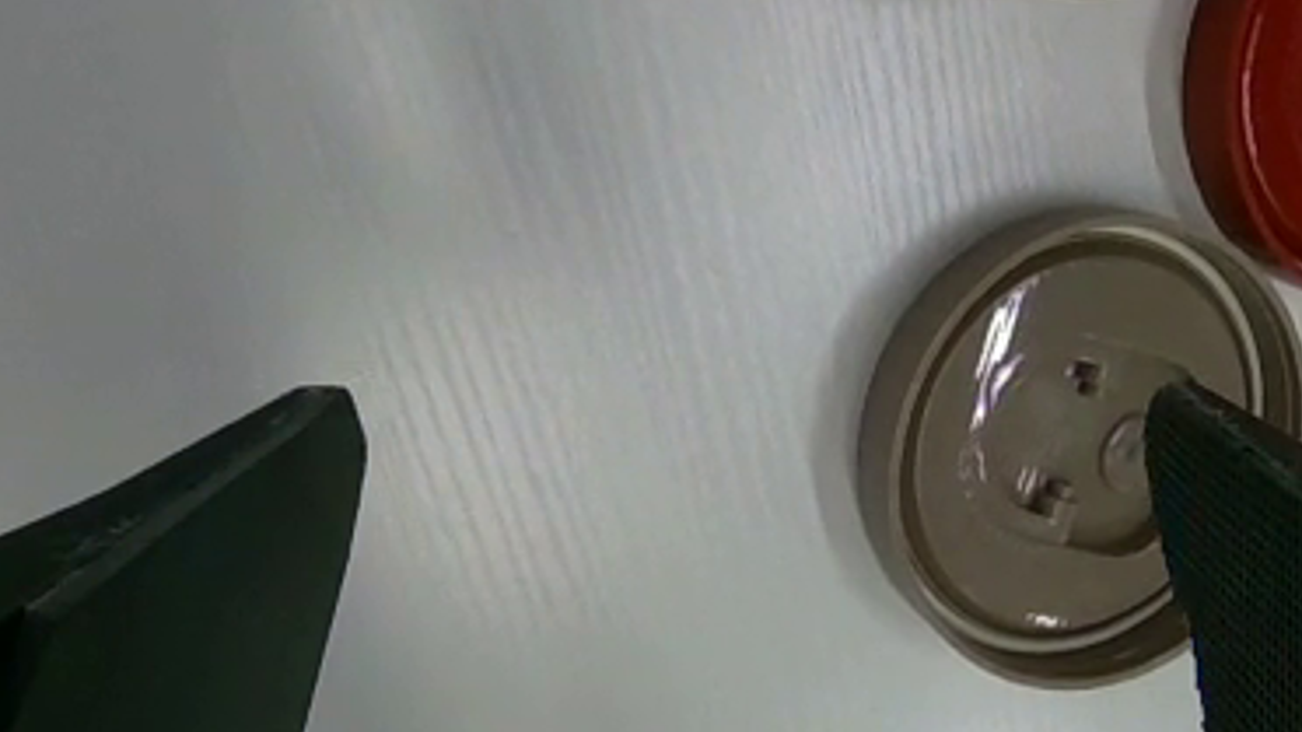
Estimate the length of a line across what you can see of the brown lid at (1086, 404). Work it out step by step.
Actual span ≈ 11.1 cm
Endpoints: (956, 638), (1181, 234)
Apparent span = √((1181 - 956)² + (638 - 234)²) = 462 px
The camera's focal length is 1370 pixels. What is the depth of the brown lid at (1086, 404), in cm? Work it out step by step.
Distance = focal length · actual span / apparent span = 1370 · 11.1 / 462 = 32.9 cm
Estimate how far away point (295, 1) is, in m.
0.261
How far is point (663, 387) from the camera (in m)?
0.299
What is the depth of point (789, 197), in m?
0.302
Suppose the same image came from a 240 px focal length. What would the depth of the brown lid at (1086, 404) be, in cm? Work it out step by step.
Distance = focal length · actual span / apparent span = 240 · 11.1 / 462 = 5.8 cm
